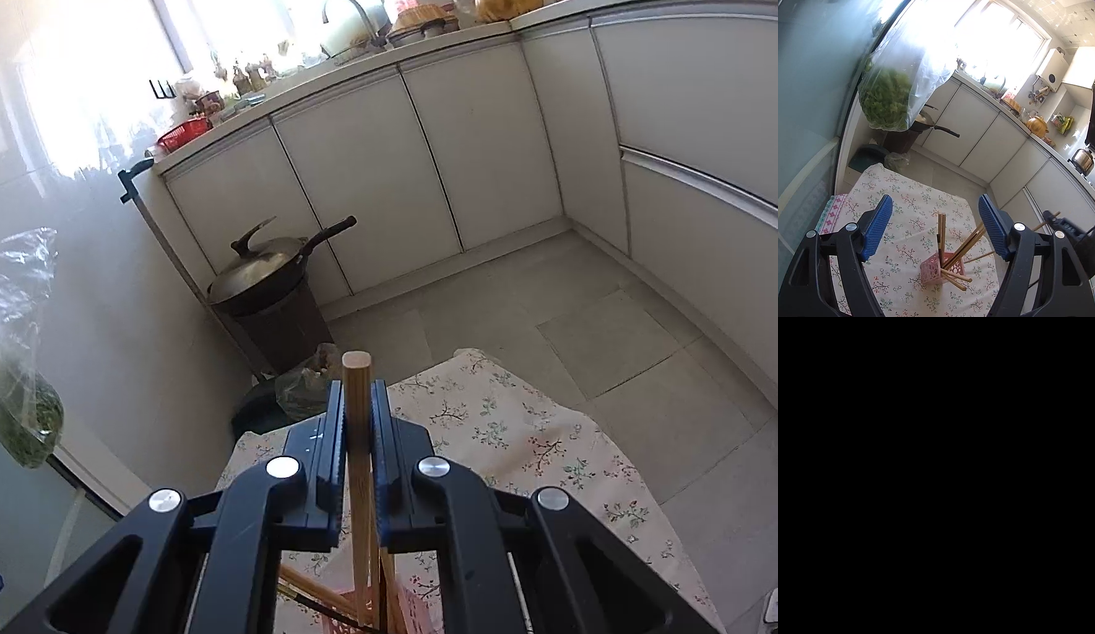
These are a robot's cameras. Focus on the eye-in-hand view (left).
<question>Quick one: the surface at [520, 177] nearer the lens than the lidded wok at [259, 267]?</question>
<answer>No.</answer>
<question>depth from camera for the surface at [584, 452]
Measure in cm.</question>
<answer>40.2</answer>
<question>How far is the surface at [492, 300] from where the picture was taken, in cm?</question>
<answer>116.4</answer>
